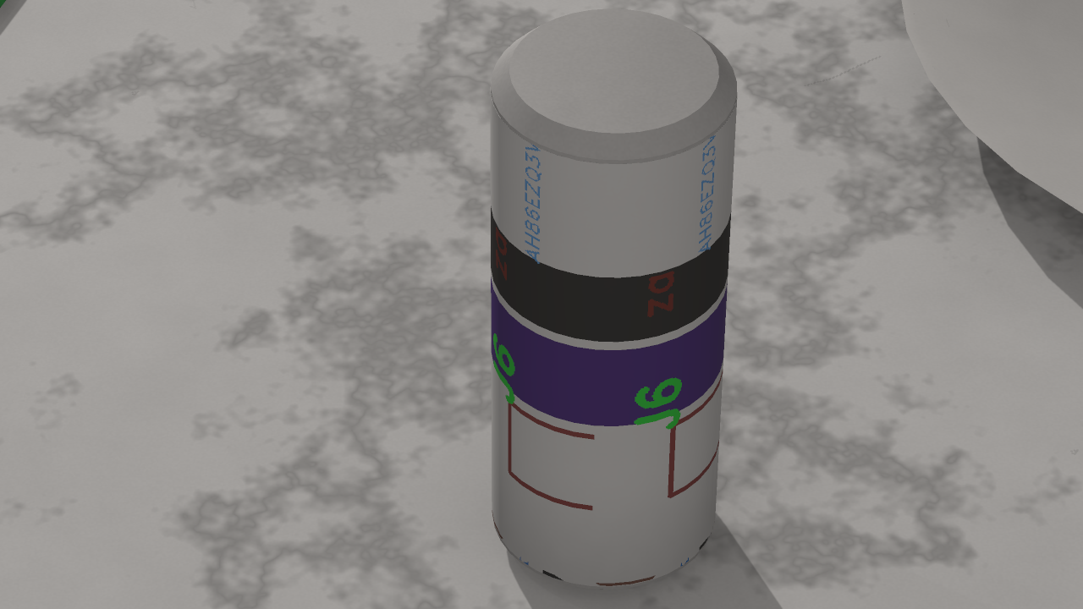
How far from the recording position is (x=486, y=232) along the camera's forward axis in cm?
92.3

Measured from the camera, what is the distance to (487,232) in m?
0.923

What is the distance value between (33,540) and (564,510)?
0.130 metres

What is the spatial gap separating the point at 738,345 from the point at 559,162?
0.162m

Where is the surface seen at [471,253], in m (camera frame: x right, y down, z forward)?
(-0.018, -0.013, 0.917)

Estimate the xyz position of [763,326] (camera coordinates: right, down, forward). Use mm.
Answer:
(57, 5, 895)

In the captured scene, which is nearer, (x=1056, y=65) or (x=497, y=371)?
(x=497, y=371)

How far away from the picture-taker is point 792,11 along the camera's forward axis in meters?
1.001

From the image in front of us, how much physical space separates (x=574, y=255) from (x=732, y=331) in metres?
0.147

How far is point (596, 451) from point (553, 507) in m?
0.022

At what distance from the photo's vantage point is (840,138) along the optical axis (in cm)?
95.5

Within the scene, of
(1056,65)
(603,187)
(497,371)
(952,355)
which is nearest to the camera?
(603,187)

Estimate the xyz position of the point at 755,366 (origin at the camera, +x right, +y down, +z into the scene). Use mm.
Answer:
(54, 16, 883)

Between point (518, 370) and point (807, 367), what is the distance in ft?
0.398

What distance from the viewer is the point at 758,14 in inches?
39.34

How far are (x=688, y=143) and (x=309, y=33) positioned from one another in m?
0.273

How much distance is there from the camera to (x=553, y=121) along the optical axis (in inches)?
29.09

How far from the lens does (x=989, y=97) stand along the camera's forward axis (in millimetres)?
943

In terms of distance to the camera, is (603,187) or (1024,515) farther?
(1024,515)

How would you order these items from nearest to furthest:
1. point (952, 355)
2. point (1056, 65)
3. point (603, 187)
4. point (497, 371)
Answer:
point (603, 187) → point (497, 371) → point (952, 355) → point (1056, 65)

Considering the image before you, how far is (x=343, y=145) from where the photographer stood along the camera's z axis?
95.2 centimetres

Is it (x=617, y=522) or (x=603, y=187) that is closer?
(x=603, y=187)

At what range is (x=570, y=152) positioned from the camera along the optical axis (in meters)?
0.737
